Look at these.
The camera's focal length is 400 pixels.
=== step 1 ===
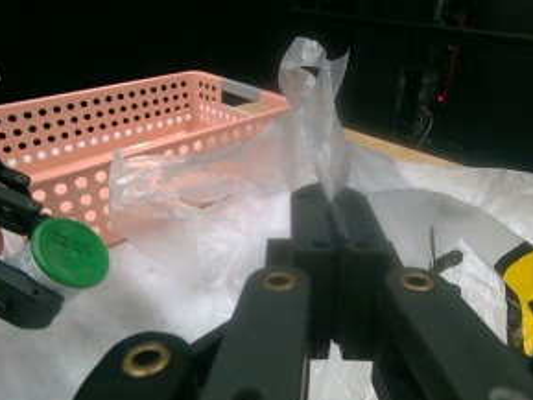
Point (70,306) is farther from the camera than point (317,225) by 20.2 centimetres.
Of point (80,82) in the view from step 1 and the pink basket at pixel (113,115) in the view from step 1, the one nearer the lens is the pink basket at pixel (113,115) in the view from step 1.
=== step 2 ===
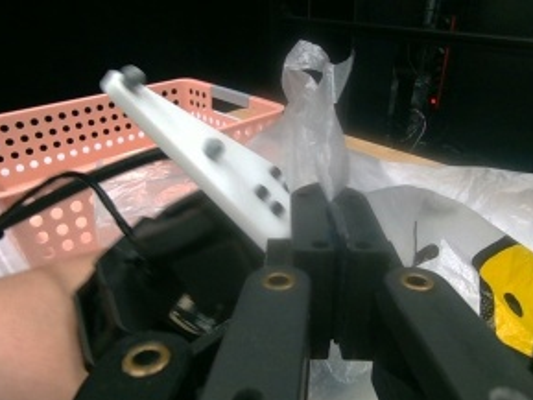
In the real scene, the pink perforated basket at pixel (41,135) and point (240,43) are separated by 105.1 centimetres, point to point.
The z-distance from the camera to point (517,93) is 161.4 centimetres.
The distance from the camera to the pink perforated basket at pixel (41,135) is 48.8 centimetres.
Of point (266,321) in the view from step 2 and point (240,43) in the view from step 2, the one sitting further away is point (240,43) in the view from step 2.
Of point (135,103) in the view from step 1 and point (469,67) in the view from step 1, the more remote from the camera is point (469,67) in the view from step 1.
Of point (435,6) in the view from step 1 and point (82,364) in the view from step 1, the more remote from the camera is point (435,6) in the view from step 1.
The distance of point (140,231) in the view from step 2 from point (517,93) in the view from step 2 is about 189.8 centimetres.
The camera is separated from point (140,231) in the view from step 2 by 13.2 centimetres.
